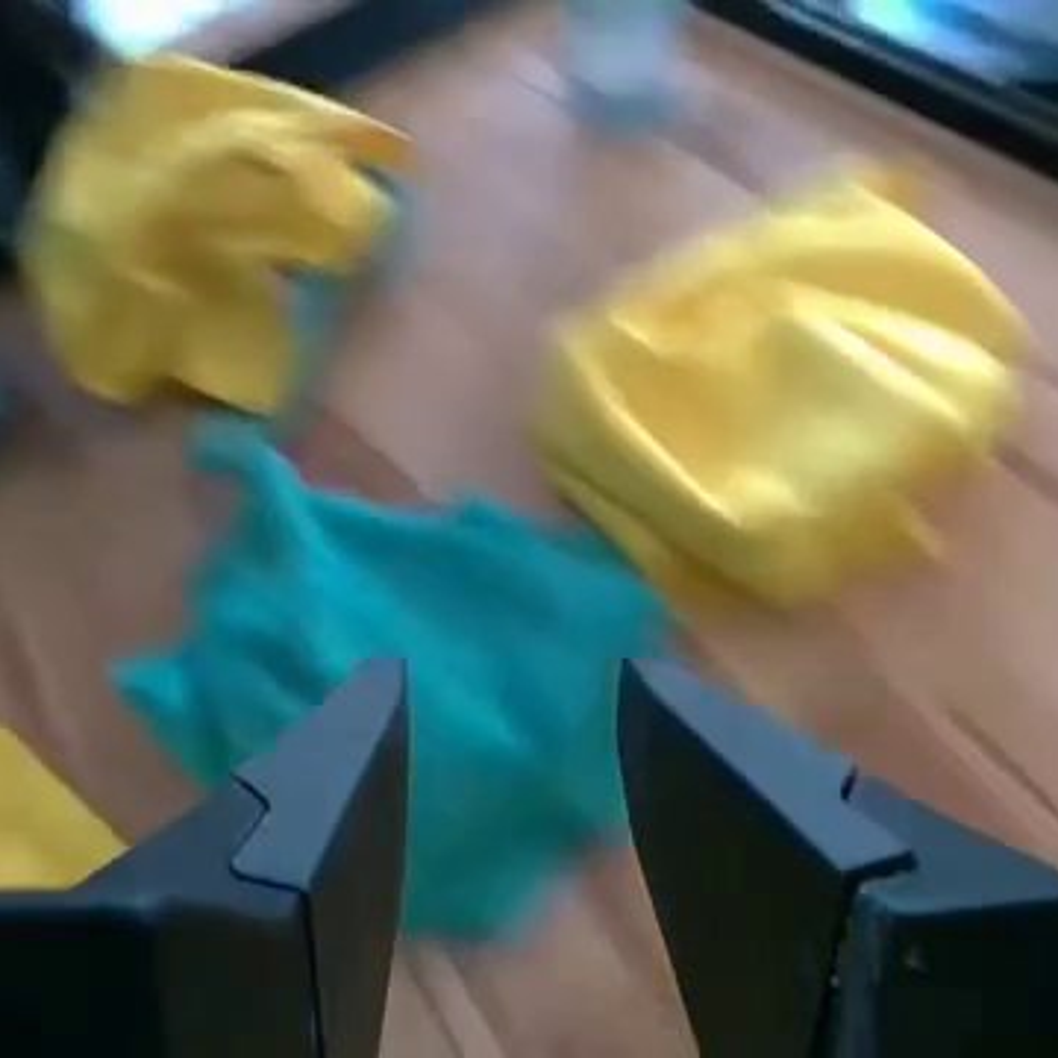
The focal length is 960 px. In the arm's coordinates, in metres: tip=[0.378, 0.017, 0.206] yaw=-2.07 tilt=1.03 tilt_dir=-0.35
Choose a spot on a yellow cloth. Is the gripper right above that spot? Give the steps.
Yellow cloth: at (204, 195)
Where the gripper would land: (647, 1033)
Offset right in the image ≈ -0.148 m
Offset up in the image ≈ 0.332 m
Image right, in the arm's axes = (cos(yaw), sin(yaw)) = (cos(-2.07), sin(-2.07)) = (-0.479, -0.878)
Image up, in the arm's axes = (-sin(yaw), cos(yaw)) = (0.878, -0.479)
Move = offset right * image right + offset up * image up = -0.148 * (-0.479, -0.878) + 0.332 * (0.878, -0.479) = (0.362, -0.029) m
New position = tip + move = (0.378, 0.017) + (0.362, -0.029) = (0.740, -0.012) m
Length of the move = sqrt(0.362^2 + (-0.029)^2) = 0.363 m
Lined up (within 0.02 m)? 0.363 >= 0.02, so no
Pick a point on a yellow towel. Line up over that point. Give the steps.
Yellow towel: at (786, 380)
Where the gripper would land: (647, 1033)
Offset right in the image ≈ 0.080 m
Offset up in the image ≈ 0.201 m
Image right, in the arm's axes = (cos(yaw), sin(yaw)) = (cos(-2.07), sin(-2.07)) = (-0.479, -0.878)
Image up, in the arm's axes = (-sin(yaw), cos(yaw)) = (0.878, -0.479)
Move = offset right * image right + offset up * image up = 0.080 * (-0.479, -0.878) + 0.201 * (0.878, -0.479) = (0.138, -0.167) m
New position = tip + move = (0.378, 0.017) + (0.138, -0.167) = (0.516, -0.150) m
Length of the move = sqrt(0.138^2 + (-0.167)^2) = 0.217 m
Lined up before moving (within 0.02 m)? 0.217 >= 0.02, so no
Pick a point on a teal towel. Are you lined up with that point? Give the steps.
Teal towel: at (471, 592)
Where the gripper would land: (647, 1033)
Offset right in the image ≈ -0.039 m
Offset up in the image ≈ 0.129 m
Image right, in the arm's axes = (cos(yaw), sin(yaw)) = (cos(-2.07), sin(-2.07)) = (-0.479, -0.878)
Image up, in the arm's axes = (-sin(yaw), cos(yaw)) = (0.878, -0.479)
Move = offset right * image right + offset up * image up = -0.039 * (-0.479, -0.878) + 0.129 * (0.878, -0.479) = (0.132, -0.028) m
New position = tip + move = (0.378, 0.017) + (0.132, -0.028) = (0.510, -0.011) m
Length of the move = sqrt(0.132^2 + (-0.028)^2) = 0.135 m
Lined up (within 0.02 m)? 0.135 >= 0.02, so no
